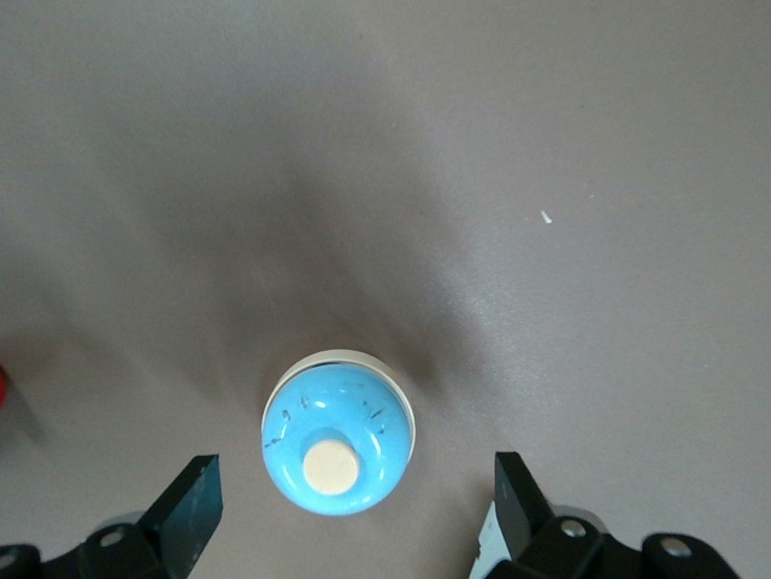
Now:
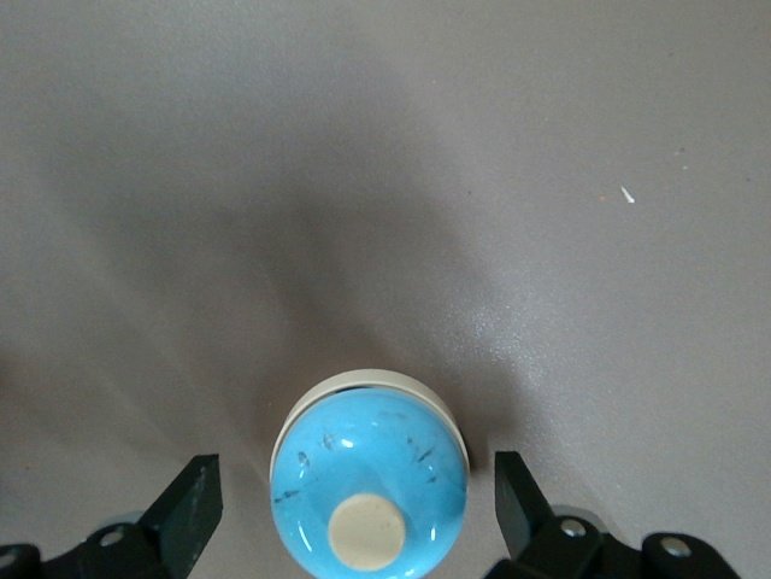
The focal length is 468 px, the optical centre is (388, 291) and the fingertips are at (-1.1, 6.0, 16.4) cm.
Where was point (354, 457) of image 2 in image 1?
[324, 414]
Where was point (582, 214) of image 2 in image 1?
[510, 230]
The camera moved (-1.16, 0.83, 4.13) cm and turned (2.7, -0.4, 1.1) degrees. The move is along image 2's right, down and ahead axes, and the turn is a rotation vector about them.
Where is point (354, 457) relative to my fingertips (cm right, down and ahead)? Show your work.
Match in image 1: (324, 414)
Lens distortion: small
With the camera's turn undone = (324, 414) rotated by (-2.7, 0.4, -1.1) degrees = (329, 439)
Disparity in x = 329 - 354 = -25 px
Pixels from centre = 329 - 388 = -59 px
Depth = (focal length * move right - pixels from centre * move ahead) / disparity = (468 * (-1.16) - (-59) * 4.13) / (-25) = (-542.88 - (-243.67)) / (-25) = -299.21 / (-25) = 12.0 cm
Right of the camera = (x - centre x) * depth / focal length = (354 - 388) * 12.0 / 468 = -0.9 cm
Down from the camera = (y - centre y) * depth / focal length = (457 - 291) * 12.0 / 468 = 4.3 cm
From the fingertips = (right, down, depth) - fingertips = (-0.9, 4.3, 12.0) - (-1.1, 6.0, 16.4) = (0.2, -1.7, -4.4) cm
Would closing now pinch that exact spot? no
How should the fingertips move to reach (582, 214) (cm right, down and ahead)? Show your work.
Match in image 1: (510, 230)
Lens distortion: small
With the camera's turn undone = (510, 230) rotated by (-2.7, 0.4, -1.1) degrees = (512, 250)
Disparity in x = 512 - 582 = -70 px
Pixels from centre = 512 - 388 = 124 px
Depth = (focal length * move right - pixels from centre * move ahead) / disparity = (468 * (-1.16) - 124 * 4.13) / (-70) = (-542.88 - 512.12) / (-70) = -1055 / (-70) = 15.1 cm
Right of the camera = (x - centre x) * depth / focal length = (582 - 388) * 15.1 / 468 = 6.3 cm
Down from the camera = (y - centre y) * depth / focal length = (214 - 291) * 15.1 / 468 = -2.5 cm
From the fingertips = (right, down, depth) - fingertips = (6.3, -2.5, 15.1) - (-1.1, 6.0, 16.4) = (7.4, -8.5, -1.3) cm
Would closing now pinch that exact spot? no
